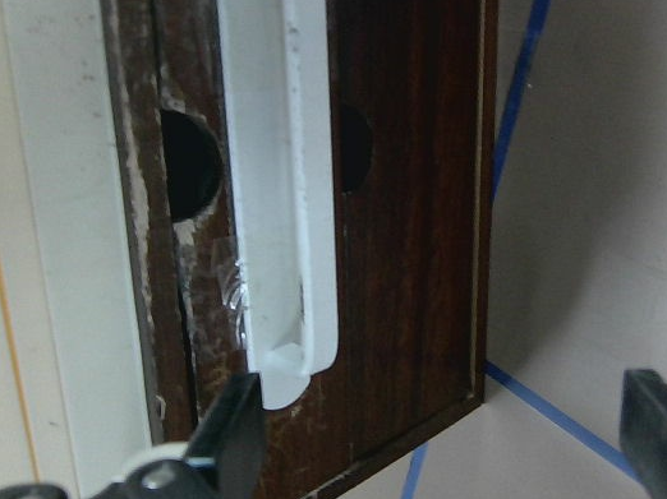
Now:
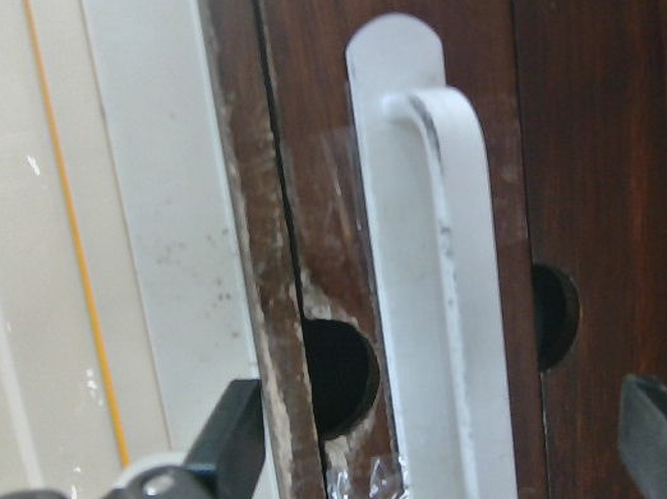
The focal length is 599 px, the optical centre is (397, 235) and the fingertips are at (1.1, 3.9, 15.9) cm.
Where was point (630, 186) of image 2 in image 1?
[411, 58]
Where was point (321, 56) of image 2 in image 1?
out of view
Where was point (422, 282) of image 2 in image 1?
[260, 93]
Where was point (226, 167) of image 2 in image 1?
out of view
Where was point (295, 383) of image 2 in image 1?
[153, 162]
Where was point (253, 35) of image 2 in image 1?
out of view
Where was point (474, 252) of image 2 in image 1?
[314, 51]
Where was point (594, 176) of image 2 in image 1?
[386, 43]
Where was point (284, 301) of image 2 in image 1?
[147, 87]
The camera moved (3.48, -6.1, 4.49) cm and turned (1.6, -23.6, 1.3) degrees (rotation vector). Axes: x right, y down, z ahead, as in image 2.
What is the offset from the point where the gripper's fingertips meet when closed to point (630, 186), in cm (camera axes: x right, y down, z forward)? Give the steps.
In image 1: (411, 58)
Lens distortion: small
Corrected for the turn = (411, 58) rotated by (-1.6, 23.6, -1.3) degrees = (670, 56)
Parallax in y = 56 - 186 = -130 px
Pixels from centre = 56 - 235 = -179 px
Depth = (focal length · move down - pixels from centre · move ahead) / parallax = (599 · (-6.1) - (-179) · 4.49) / (-130) = (-3653.9 - (-803.71)) / (-130) = -2850.19 / (-130) = 21.9 cm
Right of the camera = (x - centre x) · depth / focal length = (630 - 397) · 21.9 / 599 = 8.5 cm
Down from the camera = (y - centre y) · depth / focal length = (186 - 235) · 21.9 / 599 = -1.8 cm
From the fingertips = (right, down, depth) - fingertips = (8.5, -1.8, 21.9) - (1.1, 3.9, 15.9) = (7.4, -5.7, 6.0) cm
Between the fingers? no
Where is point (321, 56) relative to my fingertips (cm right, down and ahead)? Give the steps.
In image 1: out of view, so can't triangulate
Depth ≈ 16.8 cm
Right of the camera = (x - centre x) · depth / focal length = (321 - 397) · 16.8 / 599 = -2.1 cm
Down from the camera = (y - centre y) · depth / focal length = (56 - 235) · 16.8 / 599 = -5.0 cm
From the fingertips = (right, down, depth) - fingertips = (-2.1, -5.0, 16.8) - (1.1, 3.9, 15.9) = (-3.2, -8.9, 0.9) cm
Between the fingers? no
